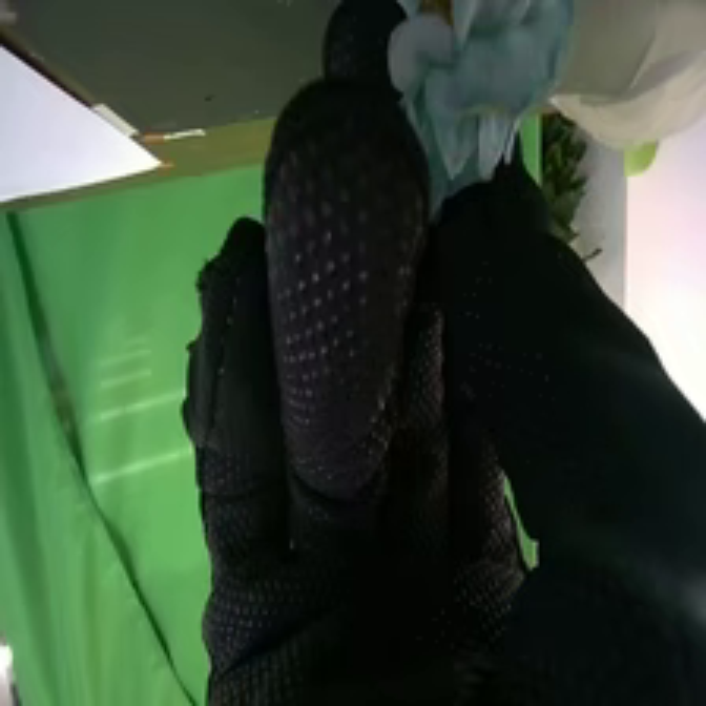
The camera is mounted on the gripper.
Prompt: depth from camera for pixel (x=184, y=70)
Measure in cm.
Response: 15.4 centimetres

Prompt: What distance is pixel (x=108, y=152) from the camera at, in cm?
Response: 21.8 centimetres

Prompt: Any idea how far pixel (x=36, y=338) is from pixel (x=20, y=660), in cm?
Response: 60.3 centimetres

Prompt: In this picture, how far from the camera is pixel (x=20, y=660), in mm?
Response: 1145 millimetres

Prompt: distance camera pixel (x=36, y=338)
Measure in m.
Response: 1.052 metres

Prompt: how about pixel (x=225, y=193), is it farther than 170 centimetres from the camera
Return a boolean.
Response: False

